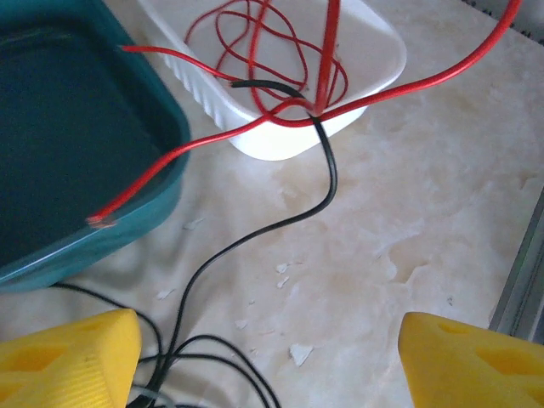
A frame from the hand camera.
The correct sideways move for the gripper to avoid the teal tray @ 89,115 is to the right.
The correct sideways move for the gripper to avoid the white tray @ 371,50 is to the left.
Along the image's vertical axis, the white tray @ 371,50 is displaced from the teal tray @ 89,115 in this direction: up.
